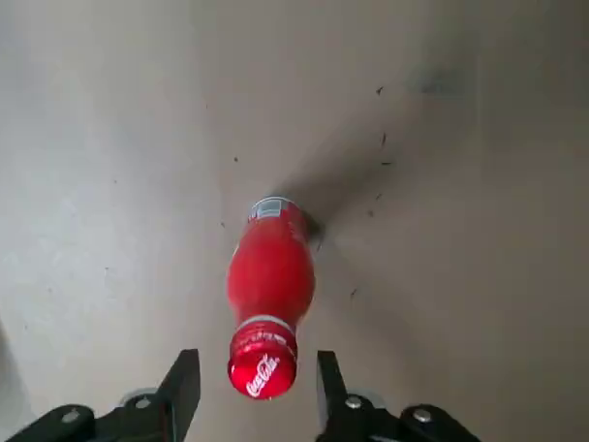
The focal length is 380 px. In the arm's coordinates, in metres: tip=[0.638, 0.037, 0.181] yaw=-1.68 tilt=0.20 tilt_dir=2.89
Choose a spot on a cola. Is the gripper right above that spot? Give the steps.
Cola: at (270, 281)
Spot straight below the gripper: (259, 365)
Error right in the image ≈ 0.003 m
Error up in the image ≈ 0.020 m
Image right, in the arm's axes = (cos(yaw), sin(yaw)) = (cos(-1.68), sin(-1.68)) = (-0.109, -0.994)
Image up, in the arm's axes = (-sin(yaw), cos(yaw)) = (0.994, -0.109)
Move = error right × image right + error up × image up = 0.003 × (-0.109, -0.994) + 0.020 × (0.994, -0.109) = (0.020, -0.005) m
Target = tip + move = (0.638, 0.037) + (0.020, -0.005) = (0.658, 0.032) m
Distance to move = √(0.020² + (-0.005)²) = 0.021 m
Lined up (within 0.02 m)? 0.021 ≥ 0.02, so no
